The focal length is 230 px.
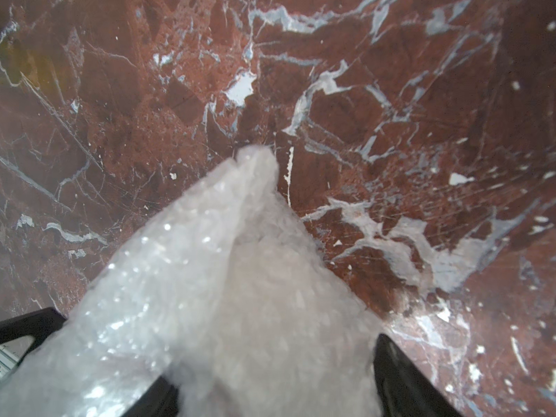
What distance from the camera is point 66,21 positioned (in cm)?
19.8

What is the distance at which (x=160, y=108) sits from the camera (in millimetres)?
168

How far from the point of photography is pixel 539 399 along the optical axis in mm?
97

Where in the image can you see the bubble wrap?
(216,289)

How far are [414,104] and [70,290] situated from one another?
37.3cm

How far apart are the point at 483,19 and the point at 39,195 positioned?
0.396 m

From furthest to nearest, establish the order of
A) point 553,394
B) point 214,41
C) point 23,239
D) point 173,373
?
point 23,239
point 214,41
point 553,394
point 173,373

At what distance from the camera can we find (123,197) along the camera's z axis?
8.09 inches

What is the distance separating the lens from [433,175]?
101 millimetres

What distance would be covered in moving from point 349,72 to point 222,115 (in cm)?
7.7

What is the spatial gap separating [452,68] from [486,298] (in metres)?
0.093

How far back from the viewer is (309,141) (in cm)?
12.4

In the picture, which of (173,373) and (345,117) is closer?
(173,373)

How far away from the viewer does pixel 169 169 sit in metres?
0.175

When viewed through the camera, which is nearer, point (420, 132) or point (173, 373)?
point (173, 373)

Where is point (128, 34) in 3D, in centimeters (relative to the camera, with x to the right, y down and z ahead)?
(-10.4, -11.3, 17.0)

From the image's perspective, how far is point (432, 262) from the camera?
107 millimetres

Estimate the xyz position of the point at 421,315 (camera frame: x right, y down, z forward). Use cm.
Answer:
(7.2, 5.0, 11.3)
